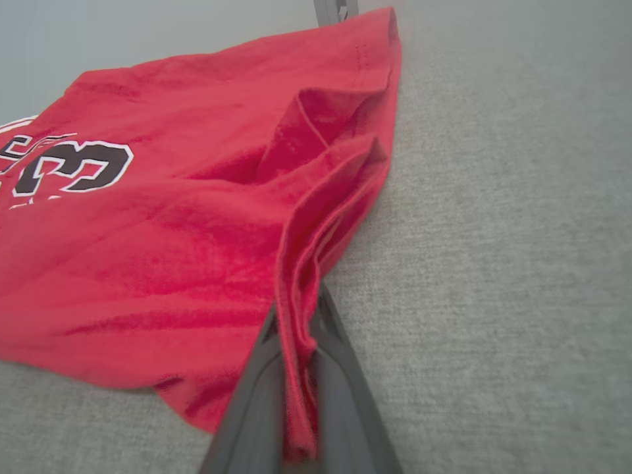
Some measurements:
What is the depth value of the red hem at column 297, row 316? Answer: 8.3 centimeters
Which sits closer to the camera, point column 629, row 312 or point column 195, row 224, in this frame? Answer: point column 629, row 312
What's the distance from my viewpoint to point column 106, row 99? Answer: 23.3 centimeters
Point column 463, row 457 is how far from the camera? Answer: 6.6 centimeters
